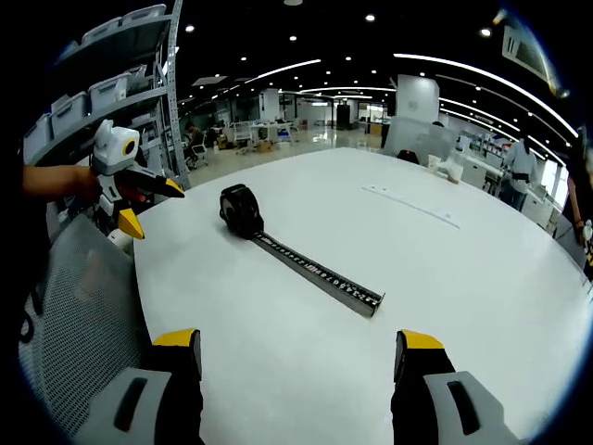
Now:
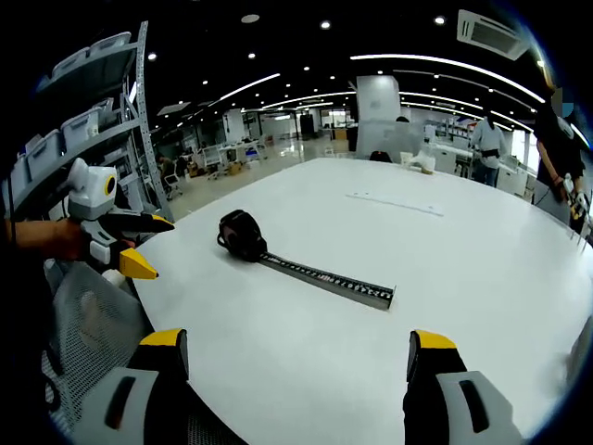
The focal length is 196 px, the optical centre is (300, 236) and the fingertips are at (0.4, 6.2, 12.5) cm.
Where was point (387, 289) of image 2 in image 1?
[375, 295]
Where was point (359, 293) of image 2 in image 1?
[344, 292]
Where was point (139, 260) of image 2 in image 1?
[132, 220]
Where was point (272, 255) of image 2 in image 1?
[267, 235]
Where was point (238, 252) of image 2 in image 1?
[233, 227]
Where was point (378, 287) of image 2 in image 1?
[365, 291]
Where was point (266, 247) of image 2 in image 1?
[262, 227]
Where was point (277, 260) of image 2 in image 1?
[270, 240]
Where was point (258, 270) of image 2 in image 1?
[250, 248]
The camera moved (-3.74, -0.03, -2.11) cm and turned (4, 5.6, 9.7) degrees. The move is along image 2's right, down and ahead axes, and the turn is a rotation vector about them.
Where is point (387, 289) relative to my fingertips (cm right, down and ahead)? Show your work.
Match in image 1: (375, 295)
Lens distortion: too large to triangulate
Estimated depth: about 24.0 cm
Right of the camera: about 11.8 cm
Down from the camera: about 7.2 cm
Offset = (right, down, depth) - fingertips = (11.8, 7.2, 24.0) - (0.4, 6.2, 12.5) = (11.4, 1.0, 11.5) cm
Would closing now pinch that exact spot? no
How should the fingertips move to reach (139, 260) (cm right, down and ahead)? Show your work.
Match in image 1: (132, 220)
Lens distortion: too large to triangulate
Estimated depth: about 15.0 cm
Right of the camera: about -16.4 cm
Down from the camera: about 2.4 cm
Offset = (right, down, depth) - fingertips = (-16.4, 2.4, 15.0) - (0.4, 6.2, 12.5) = (-16.8, -3.8, 2.5) cm
Would closing now pinch that exact spot? no
